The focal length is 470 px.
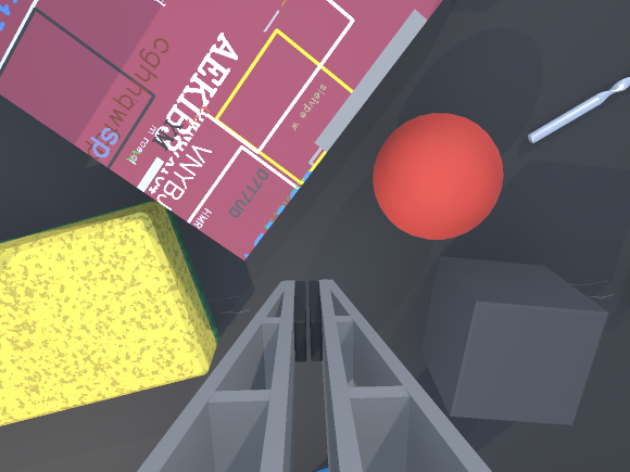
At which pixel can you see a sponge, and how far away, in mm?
(83, 315), 166 mm

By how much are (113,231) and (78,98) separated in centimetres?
4.4

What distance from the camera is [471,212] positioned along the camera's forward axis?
0.144 metres

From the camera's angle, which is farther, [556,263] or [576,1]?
[556,263]

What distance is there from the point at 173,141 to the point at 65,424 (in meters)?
0.151

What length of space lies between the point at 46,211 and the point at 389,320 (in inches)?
5.73

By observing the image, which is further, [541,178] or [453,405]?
[541,178]

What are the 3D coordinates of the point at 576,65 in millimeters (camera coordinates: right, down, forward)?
(95, -62, 171)

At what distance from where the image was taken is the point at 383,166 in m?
0.151

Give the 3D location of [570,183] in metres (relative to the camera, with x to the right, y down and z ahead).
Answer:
(0.101, -0.021, 0.184)

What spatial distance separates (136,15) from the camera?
13.2 cm

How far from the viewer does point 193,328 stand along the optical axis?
171mm

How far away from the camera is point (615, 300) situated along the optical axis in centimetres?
19.9

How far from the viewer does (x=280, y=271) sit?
0.192 meters

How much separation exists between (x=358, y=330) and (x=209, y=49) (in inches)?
3.85

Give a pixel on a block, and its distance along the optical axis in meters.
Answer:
(509, 341), 0.153 meters

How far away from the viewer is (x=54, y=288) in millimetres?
163

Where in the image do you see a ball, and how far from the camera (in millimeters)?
(438, 176), 139 millimeters

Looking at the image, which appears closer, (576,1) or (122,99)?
(122,99)

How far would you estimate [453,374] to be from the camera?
16.3 centimetres
